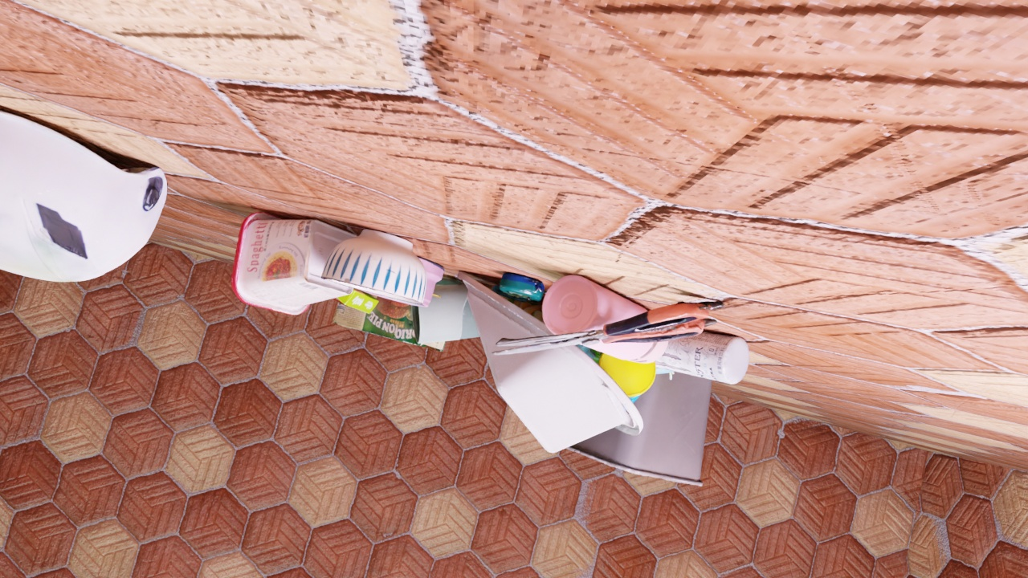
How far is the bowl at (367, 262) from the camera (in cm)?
82.9
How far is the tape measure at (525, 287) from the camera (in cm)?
88.0
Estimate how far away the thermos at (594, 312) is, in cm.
81.9
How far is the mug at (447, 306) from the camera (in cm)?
109.9
